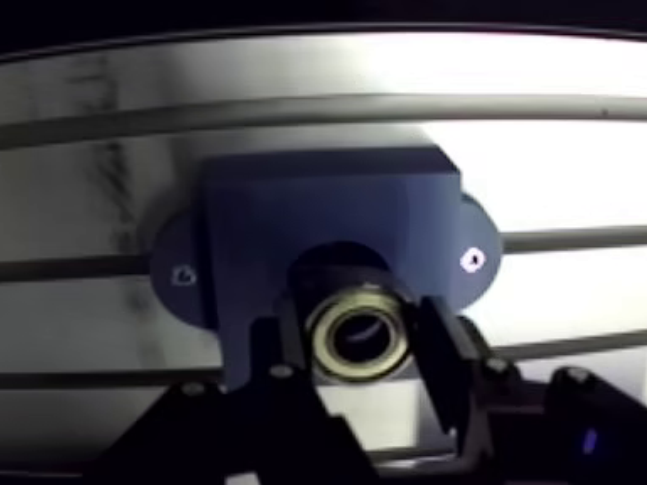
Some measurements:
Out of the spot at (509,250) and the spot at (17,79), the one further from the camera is the spot at (509,250).
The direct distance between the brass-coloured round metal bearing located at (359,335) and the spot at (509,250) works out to eight centimetres.
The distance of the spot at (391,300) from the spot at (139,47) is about ten centimetres.
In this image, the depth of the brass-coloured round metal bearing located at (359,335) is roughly eighteen centimetres.
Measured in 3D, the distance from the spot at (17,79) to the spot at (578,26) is eighteen centimetres.
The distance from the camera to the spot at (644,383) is twenty-seven centimetres.
